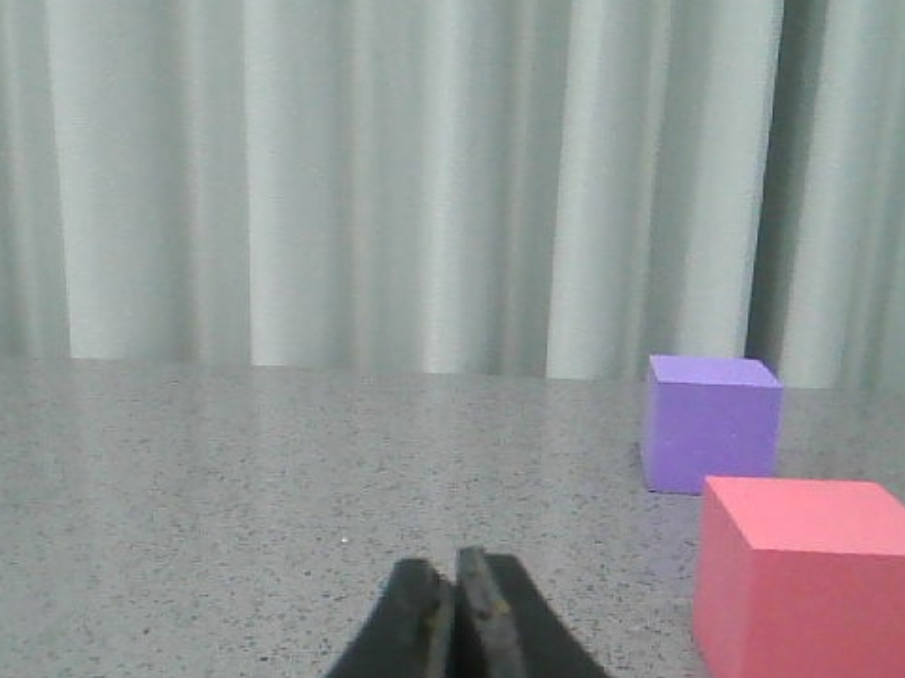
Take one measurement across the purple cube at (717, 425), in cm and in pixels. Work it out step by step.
Physical span ≈ 6.6 cm
Edge pixels: (645, 423), (779, 428)
Span in pixels = √((779 - 645)² + (428 - 423)²) = 134 px
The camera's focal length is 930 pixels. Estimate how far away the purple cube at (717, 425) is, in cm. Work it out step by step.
Depth = focal length · physical span / span in pixels = 930 · 6.6 / 134 = 45.8 cm
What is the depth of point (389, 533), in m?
0.426
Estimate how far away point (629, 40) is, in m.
0.656
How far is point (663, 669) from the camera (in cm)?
32.0
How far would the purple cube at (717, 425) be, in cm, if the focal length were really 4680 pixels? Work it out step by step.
Depth = focal length · physical span / span in pixels = 4680 · 6.6 / 134 = 230.5 cm
